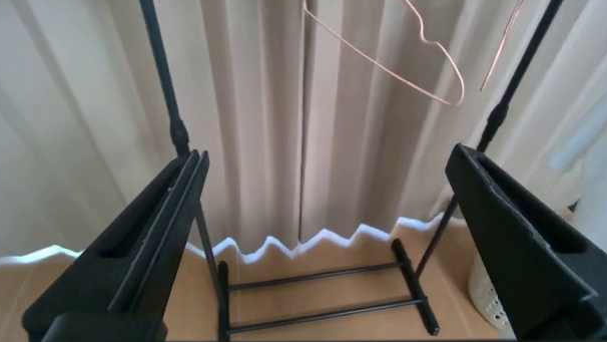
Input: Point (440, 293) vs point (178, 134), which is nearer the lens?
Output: point (178, 134)
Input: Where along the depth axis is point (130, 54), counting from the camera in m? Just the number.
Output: 0.82
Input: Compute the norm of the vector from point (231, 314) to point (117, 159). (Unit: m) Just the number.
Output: 0.68
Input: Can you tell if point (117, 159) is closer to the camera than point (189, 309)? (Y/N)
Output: Y
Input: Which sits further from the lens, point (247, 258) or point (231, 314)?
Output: point (247, 258)
